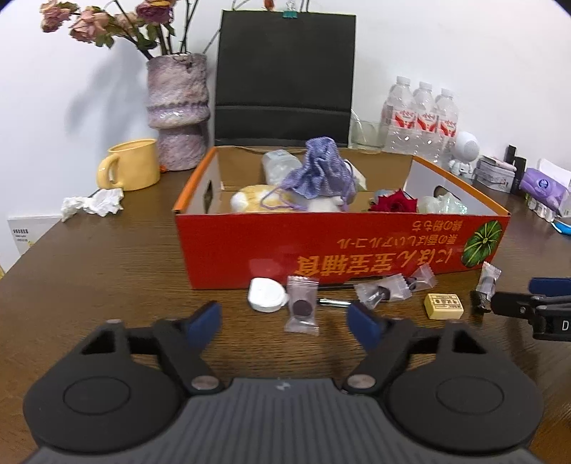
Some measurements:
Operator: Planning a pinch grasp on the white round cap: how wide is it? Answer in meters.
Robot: 0.030m.
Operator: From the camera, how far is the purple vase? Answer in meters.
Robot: 0.424m.
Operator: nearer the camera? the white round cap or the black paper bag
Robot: The white round cap.
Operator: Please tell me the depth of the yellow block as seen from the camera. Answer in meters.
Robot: 0.184m.
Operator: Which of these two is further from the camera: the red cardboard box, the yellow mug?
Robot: The yellow mug.
